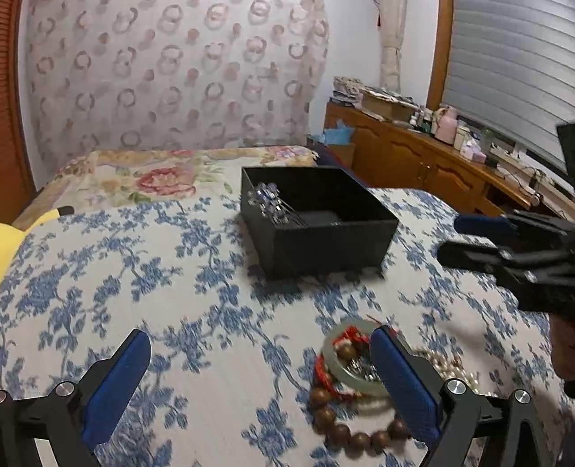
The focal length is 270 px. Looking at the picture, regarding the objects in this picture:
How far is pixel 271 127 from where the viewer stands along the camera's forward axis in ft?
6.889

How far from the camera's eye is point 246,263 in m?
0.253

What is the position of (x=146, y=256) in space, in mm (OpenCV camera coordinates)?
(-135, 21, 240)

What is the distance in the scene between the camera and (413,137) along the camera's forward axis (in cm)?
145.6

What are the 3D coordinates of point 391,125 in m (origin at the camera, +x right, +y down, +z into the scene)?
(0.678, -0.698, 1.592)

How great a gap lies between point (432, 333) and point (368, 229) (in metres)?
0.112

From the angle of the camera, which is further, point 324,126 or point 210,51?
point 324,126

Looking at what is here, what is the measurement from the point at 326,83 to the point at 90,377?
2.446 m

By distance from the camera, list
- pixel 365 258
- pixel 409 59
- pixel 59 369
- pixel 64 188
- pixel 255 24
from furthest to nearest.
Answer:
pixel 409 59 > pixel 255 24 > pixel 64 188 > pixel 365 258 > pixel 59 369

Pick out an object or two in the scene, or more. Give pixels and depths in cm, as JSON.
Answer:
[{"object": "bed", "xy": [172, 306], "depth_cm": 19.7}]

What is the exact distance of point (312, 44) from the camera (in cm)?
180.9

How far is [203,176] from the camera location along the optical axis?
1.083 m

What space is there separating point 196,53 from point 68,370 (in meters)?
2.055

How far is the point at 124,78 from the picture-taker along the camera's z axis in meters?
1.439

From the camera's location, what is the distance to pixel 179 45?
1.485m

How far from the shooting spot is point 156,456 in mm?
102

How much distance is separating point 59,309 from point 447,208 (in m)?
0.581

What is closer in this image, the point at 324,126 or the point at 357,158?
the point at 357,158
